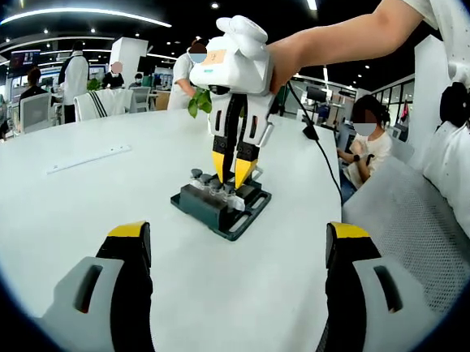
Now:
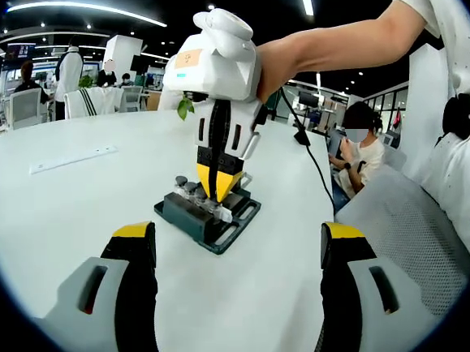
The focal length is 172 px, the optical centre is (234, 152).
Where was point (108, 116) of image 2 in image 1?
[119, 117]
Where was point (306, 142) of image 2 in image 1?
[315, 137]
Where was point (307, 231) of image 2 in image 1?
[315, 220]
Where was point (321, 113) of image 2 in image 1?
[329, 107]
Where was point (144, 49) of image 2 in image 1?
[150, 49]
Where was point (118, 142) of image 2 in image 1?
[131, 141]
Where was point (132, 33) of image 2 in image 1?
[137, 35]
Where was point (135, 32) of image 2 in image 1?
[140, 33]
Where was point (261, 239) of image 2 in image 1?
[272, 227]
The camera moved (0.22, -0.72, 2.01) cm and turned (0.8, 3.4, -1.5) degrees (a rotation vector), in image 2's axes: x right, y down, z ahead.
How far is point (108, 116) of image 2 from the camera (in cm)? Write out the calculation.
Match in image 1: (119, 117)
Lens distortion: too large to triangulate
Depth by eye: about 79.6 cm
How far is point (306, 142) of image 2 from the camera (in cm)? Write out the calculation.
Match in image 1: (315, 137)
Lens distortion: too large to triangulate
Depth by eye: about 94.9 cm
